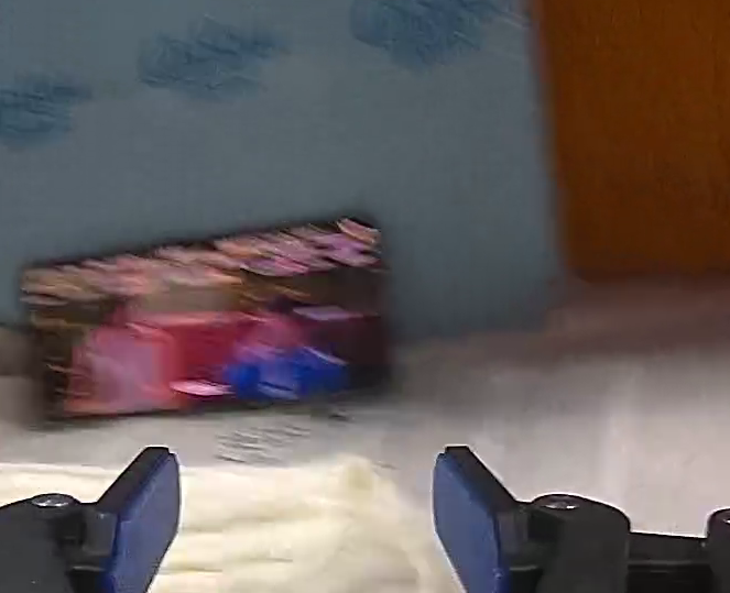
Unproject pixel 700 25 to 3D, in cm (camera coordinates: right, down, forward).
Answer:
(14.2, -11.2, 31.1)

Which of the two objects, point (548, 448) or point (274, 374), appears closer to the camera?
point (548, 448)

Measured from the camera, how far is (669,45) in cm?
32.1

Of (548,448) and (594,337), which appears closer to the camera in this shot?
(548,448)

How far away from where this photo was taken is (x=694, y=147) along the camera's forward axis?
33.5cm

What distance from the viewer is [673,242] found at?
0.358 m

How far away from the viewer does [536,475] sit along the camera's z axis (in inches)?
10.15

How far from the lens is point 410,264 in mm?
338

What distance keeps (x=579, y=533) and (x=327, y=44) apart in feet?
0.828

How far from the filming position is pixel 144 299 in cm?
32.9

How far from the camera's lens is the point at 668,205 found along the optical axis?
1.152 feet

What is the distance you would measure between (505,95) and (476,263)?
7.1cm

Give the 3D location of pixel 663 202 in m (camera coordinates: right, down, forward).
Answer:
(0.135, -0.041, 0.352)

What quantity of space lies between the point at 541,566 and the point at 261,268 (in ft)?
0.825

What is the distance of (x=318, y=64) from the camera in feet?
1.006

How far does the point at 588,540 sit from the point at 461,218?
0.830 ft

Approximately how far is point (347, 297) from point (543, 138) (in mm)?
100

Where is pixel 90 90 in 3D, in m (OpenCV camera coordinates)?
(-0.112, -0.085, 0.316)

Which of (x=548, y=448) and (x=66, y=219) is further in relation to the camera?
(x=66, y=219)

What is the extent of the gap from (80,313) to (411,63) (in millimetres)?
172

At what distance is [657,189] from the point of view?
0.350 m
